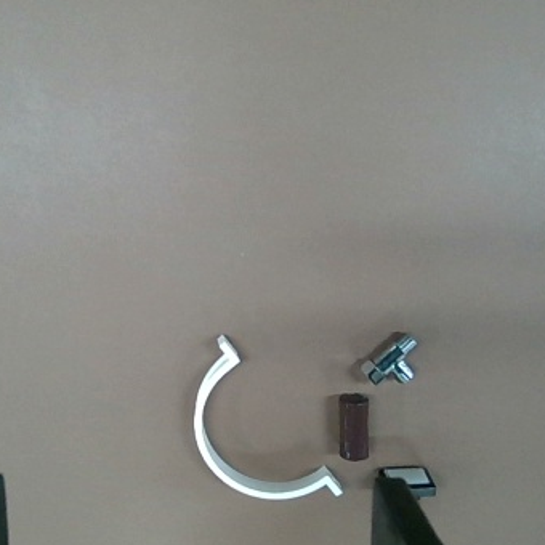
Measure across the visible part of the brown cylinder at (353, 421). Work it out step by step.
Physical span ≈ 6.5 cm
Opposite edges: (353, 395), (353, 459)
Apparent span = 459 - 395 = 64 px
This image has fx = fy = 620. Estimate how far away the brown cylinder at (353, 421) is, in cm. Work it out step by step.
Distance = focal length · physical span / apparent span = 620 · 6.5 / 64 = 63.0 cm
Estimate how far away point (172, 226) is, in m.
0.603
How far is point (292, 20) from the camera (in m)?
0.576
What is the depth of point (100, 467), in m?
0.640
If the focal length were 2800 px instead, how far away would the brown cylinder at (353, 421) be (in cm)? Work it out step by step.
Distance = focal length · physical span / apparent span = 2800 · 6.5 / 64 = 284.4 cm
